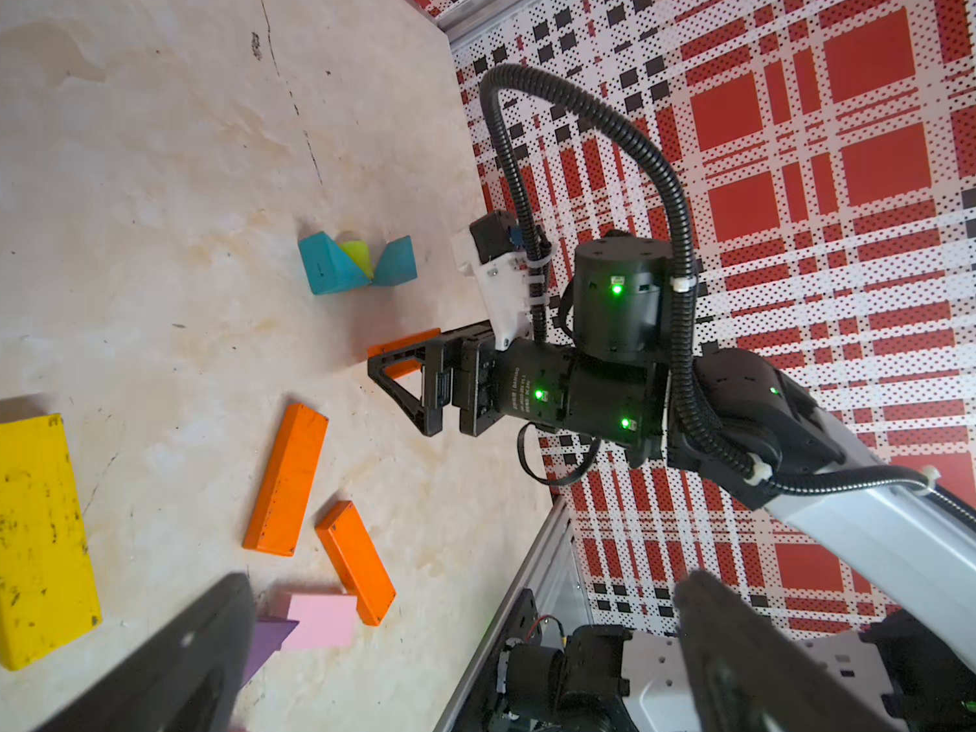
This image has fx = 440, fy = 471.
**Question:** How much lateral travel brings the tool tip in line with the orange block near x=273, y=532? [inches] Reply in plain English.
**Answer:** With respect to the gripper tips, the lateral displacement of the orange block near x=273, y=532 is 5 inches left.

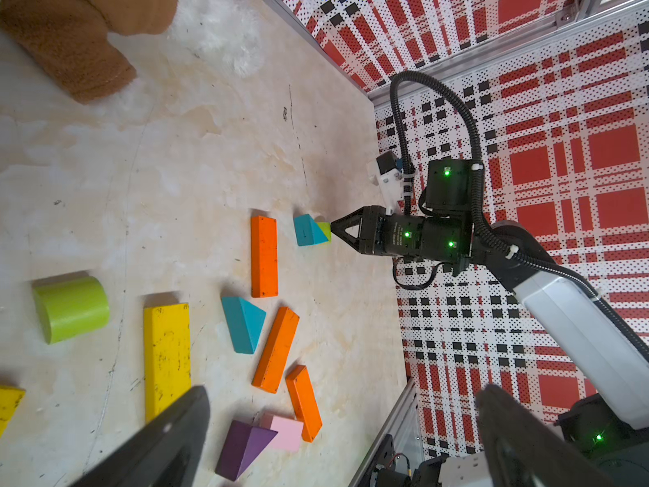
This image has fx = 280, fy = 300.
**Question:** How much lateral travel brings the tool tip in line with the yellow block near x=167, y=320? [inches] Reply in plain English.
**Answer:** With respect to the gripper tips, the lateral displacement of the yellow block near x=167, y=320 is 5 inches left.

